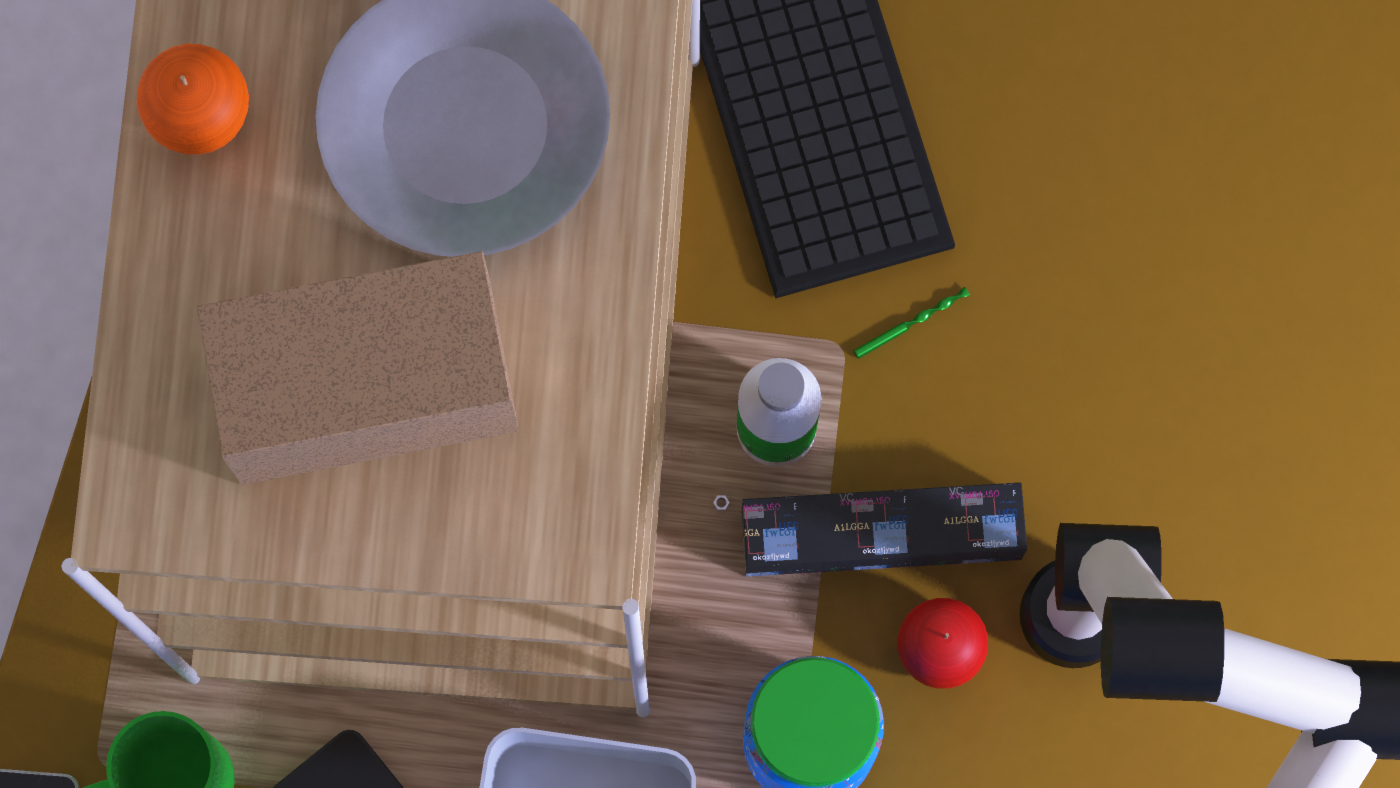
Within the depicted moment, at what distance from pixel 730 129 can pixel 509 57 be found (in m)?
0.470

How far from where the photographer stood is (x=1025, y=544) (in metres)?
2.200

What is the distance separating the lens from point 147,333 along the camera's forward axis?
1810mm

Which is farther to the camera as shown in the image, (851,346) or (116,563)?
(851,346)

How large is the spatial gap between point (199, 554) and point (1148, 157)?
0.825 m

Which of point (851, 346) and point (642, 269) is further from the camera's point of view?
point (851, 346)

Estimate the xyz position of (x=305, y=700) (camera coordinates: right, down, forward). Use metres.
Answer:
(-0.267, 0.207, 2.219)

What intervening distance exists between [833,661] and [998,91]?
0.453m

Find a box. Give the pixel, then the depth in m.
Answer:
[357, 368], 1.727 m

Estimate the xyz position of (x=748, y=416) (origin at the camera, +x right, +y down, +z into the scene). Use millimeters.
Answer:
(32, 15, 2164)

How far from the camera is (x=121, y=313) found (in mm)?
1813

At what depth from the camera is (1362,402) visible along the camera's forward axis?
2.266 meters

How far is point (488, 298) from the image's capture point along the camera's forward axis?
68.33 inches

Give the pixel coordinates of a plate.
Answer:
[462,121]

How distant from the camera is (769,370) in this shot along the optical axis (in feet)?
7.001

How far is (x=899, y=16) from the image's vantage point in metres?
2.327

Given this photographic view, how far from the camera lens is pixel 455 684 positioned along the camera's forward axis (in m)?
2.208

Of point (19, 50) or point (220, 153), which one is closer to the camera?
point (220, 153)

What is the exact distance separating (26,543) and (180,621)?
924 millimetres
